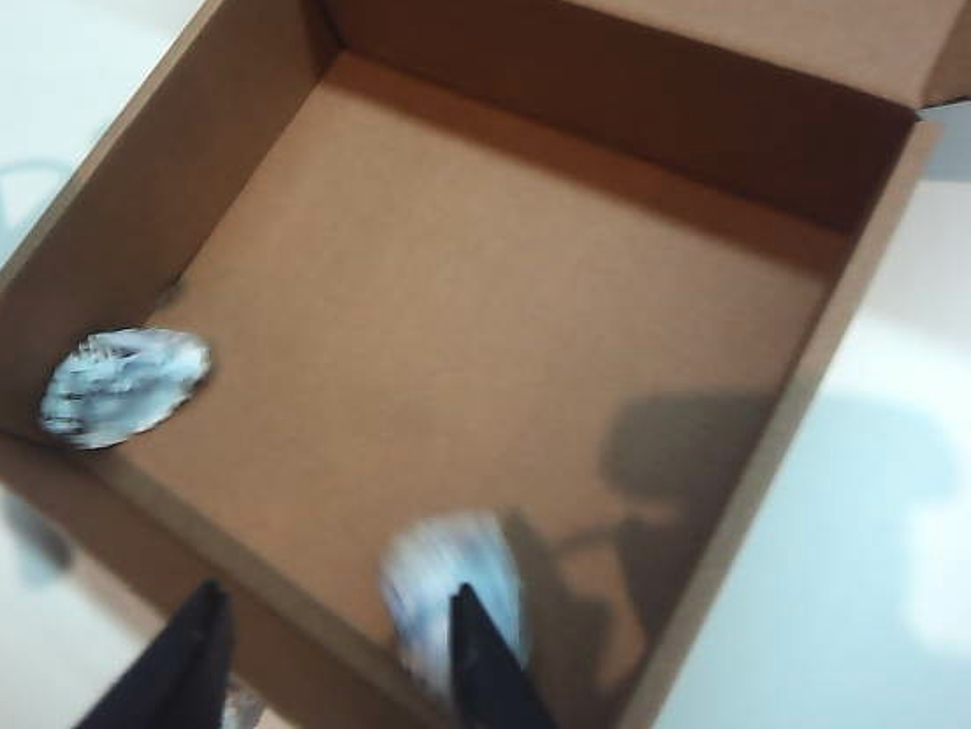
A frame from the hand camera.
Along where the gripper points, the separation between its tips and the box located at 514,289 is 16 cm.
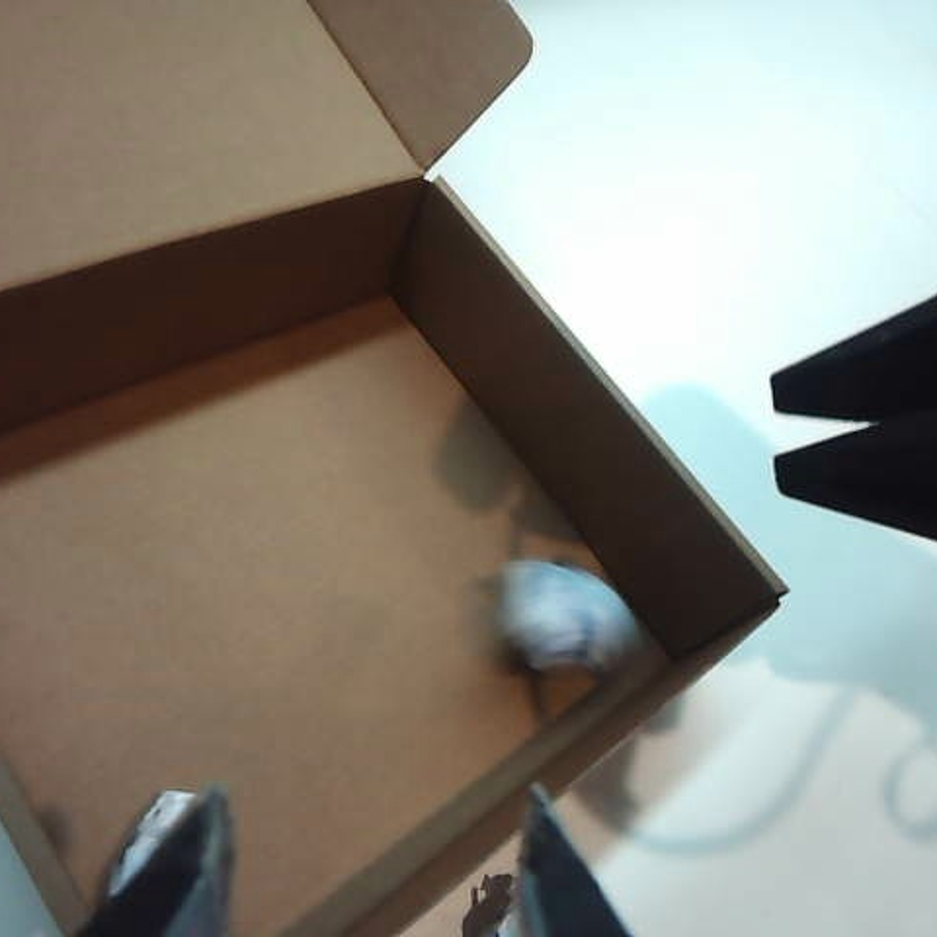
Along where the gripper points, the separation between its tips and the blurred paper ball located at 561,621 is 15 cm.
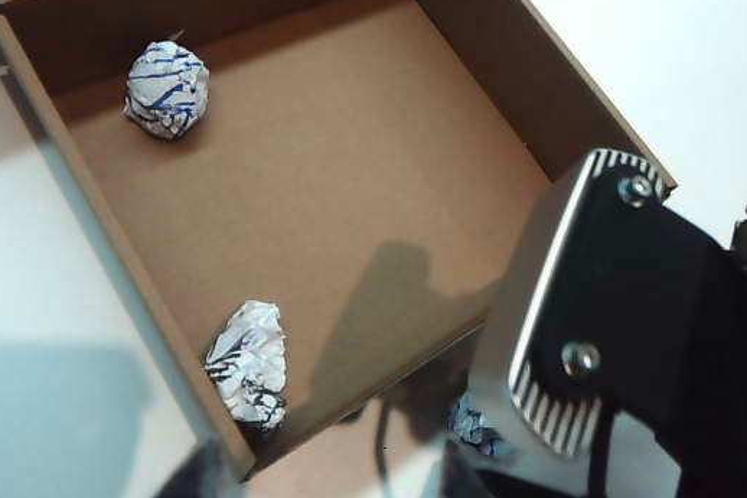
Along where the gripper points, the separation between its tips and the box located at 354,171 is 21 cm.
